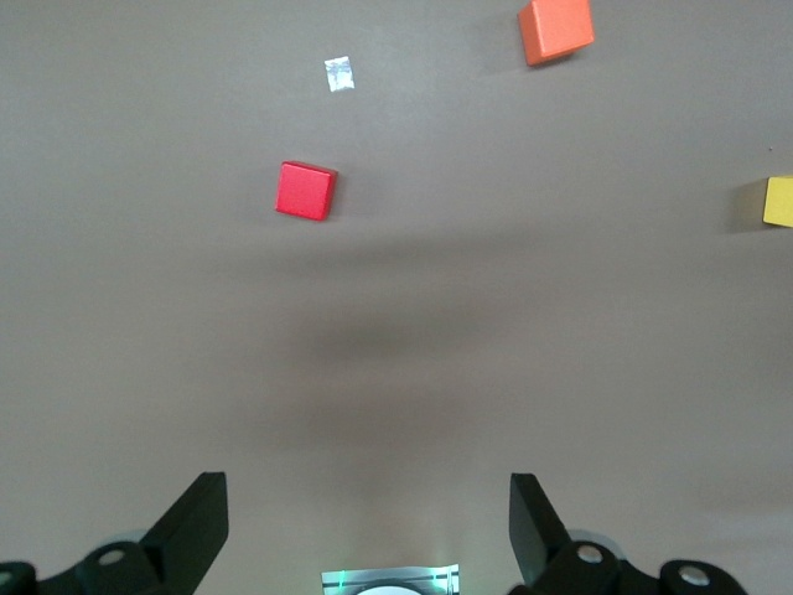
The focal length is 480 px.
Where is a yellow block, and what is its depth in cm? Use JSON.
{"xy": [775, 203], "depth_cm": 51.9}
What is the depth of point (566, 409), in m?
0.606
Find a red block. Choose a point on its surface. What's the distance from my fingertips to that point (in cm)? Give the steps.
Where the fingertips would meet: at (370, 484), depth ≈ 16.4 cm
Red block: at (306, 185), depth ≈ 46.9 cm
Ahead = object depth - fingertip depth = 46.9 - 16.4 = 30.5 cm
Right of the fingertips ≈ -8.1 cm
Down from the fingertips ≈ -17.7 cm
Straight-line distance = √(ahead² + right² + down²) = √(30.5² + (-8.1)² + (-17.7)²) = 36.2 cm
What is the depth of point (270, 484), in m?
0.632
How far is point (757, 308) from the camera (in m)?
0.568
